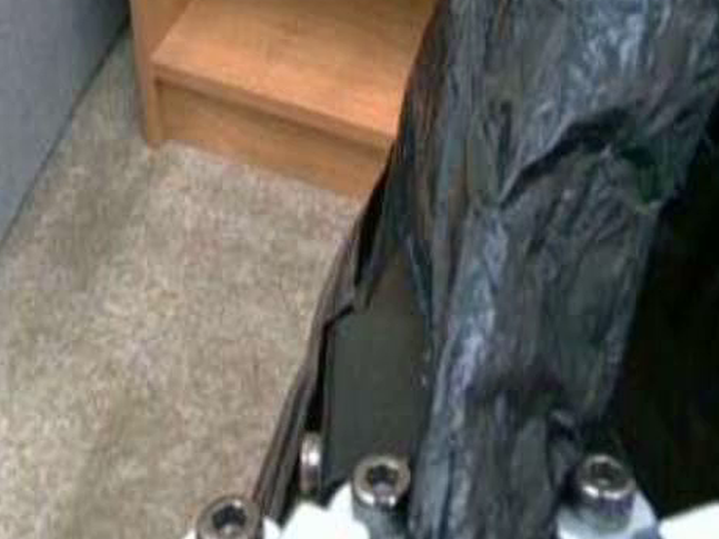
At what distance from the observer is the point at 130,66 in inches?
28.81

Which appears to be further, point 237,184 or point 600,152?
point 237,184

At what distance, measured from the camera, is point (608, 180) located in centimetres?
9.7

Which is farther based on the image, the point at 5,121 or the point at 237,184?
the point at 237,184

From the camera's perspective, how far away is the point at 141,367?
0.546 m

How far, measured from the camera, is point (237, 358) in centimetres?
55.8

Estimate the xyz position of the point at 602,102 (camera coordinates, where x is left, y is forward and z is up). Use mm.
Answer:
(-30, 96, 16)

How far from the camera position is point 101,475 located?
19.52 inches

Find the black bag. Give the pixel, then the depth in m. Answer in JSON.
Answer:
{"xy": [563, 144], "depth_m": 0.095}

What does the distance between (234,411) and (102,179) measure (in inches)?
8.54

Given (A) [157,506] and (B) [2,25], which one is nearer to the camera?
(A) [157,506]

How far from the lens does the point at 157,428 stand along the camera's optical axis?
51.9 centimetres

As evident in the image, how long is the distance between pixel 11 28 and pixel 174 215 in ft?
0.515

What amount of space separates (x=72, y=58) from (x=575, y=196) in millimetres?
642

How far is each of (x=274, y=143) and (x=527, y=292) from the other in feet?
1.872

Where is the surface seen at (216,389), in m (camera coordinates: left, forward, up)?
(0.100, 0.541, -0.063)

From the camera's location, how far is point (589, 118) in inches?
3.75

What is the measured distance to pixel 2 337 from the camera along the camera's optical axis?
550mm
